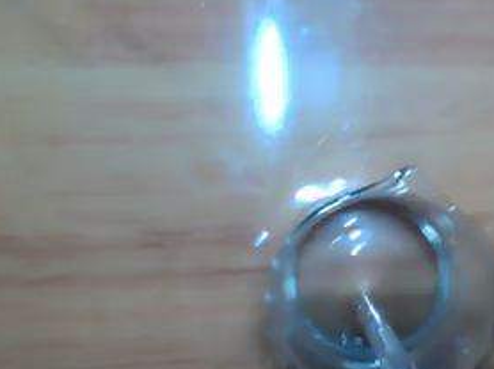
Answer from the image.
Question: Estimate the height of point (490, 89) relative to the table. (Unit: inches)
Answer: 0.0

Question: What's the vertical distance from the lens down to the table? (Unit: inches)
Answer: 15.6

